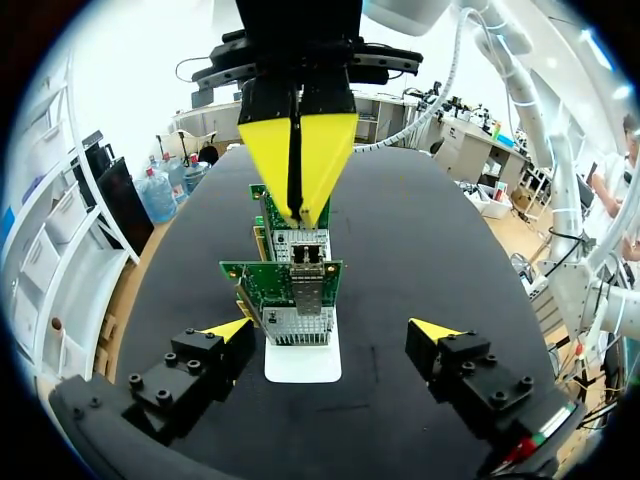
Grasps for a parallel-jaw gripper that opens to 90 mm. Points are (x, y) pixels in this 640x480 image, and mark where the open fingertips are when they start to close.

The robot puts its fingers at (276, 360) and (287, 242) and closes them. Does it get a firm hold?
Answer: No

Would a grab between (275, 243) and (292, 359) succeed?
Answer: No

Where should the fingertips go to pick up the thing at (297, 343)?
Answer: [[214, 289], [357, 285]]

